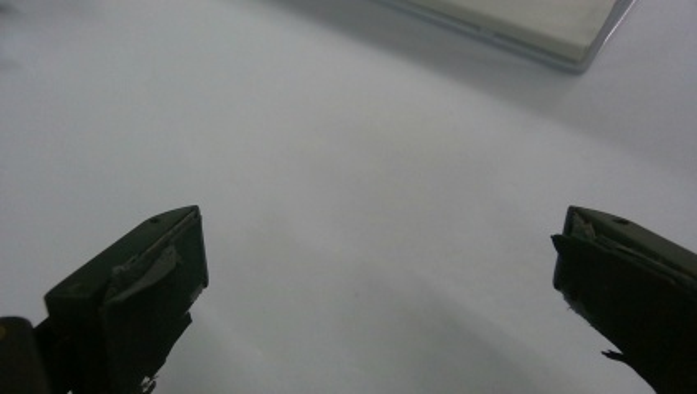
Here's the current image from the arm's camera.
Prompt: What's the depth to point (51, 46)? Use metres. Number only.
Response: 0.250

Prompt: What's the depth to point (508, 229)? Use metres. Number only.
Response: 0.152

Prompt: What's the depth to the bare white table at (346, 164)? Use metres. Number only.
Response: 0.177

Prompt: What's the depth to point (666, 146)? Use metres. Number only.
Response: 0.171

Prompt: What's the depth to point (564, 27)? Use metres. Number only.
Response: 0.202

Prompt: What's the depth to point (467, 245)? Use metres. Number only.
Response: 0.149

